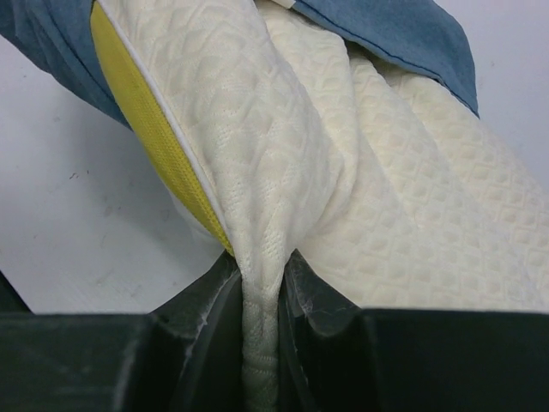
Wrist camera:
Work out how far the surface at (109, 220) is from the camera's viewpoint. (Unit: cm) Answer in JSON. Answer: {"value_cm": 37.3}
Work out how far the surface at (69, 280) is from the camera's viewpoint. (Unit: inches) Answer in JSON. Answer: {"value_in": 13.7}
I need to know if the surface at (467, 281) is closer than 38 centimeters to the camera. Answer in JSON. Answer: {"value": true}
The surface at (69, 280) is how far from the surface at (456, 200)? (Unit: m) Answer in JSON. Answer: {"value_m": 0.338}
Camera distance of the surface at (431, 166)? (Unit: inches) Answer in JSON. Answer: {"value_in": 9.6}
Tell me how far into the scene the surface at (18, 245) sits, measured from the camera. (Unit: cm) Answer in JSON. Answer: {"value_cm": 36.3}
